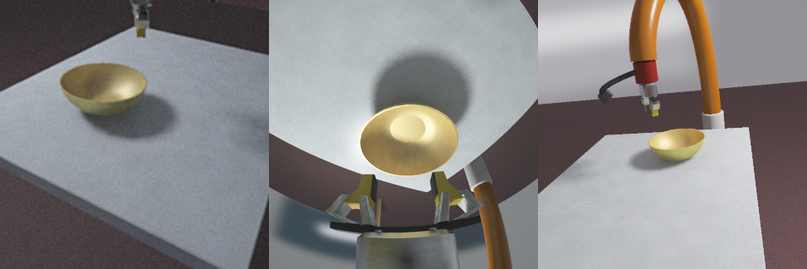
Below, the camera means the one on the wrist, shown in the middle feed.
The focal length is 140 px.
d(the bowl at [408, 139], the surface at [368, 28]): 21.9 cm.
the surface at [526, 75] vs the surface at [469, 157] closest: The surface at [526, 75].
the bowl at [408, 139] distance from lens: 28.8 cm.
